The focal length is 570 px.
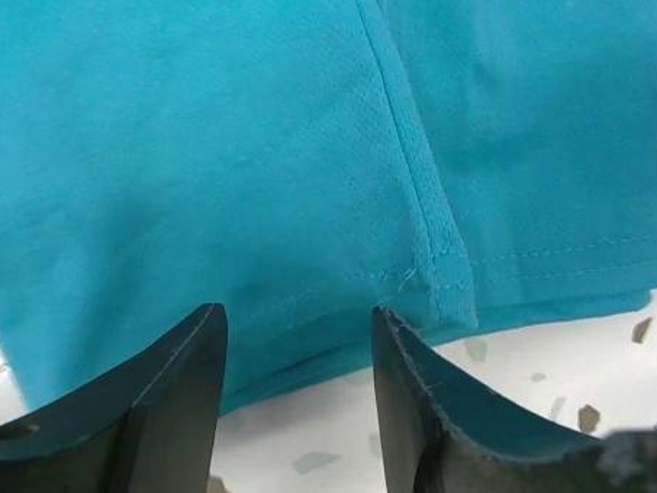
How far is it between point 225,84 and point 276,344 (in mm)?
74

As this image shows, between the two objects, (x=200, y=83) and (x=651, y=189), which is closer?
(x=200, y=83)

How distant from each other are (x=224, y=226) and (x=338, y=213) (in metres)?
0.03

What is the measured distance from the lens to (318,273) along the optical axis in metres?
0.16

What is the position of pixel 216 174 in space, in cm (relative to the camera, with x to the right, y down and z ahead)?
(-3.1, -2.0, 15.5)

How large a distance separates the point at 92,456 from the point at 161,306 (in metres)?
0.10

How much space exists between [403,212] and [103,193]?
0.262ft

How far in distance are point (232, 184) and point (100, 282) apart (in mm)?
43

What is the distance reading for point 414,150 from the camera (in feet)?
0.49

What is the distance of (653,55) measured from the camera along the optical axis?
17.0cm

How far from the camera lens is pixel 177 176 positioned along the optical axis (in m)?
0.15

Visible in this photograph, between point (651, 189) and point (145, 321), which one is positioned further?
point (651, 189)

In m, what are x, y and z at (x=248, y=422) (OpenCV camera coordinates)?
(-0.025, 0.054, 0.176)

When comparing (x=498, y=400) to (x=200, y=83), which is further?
(x=200, y=83)

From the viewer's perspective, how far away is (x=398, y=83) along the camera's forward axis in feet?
0.48

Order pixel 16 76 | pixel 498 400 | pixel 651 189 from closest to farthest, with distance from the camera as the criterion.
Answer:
pixel 498 400, pixel 16 76, pixel 651 189

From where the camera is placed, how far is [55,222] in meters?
0.14

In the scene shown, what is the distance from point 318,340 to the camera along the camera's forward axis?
163mm

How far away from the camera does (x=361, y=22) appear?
14.5cm

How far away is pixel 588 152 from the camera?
0.17 meters

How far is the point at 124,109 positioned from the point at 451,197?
0.311 ft

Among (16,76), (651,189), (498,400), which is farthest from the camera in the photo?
(651,189)

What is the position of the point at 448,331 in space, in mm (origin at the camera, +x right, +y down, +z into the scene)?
(35, 25, 166)
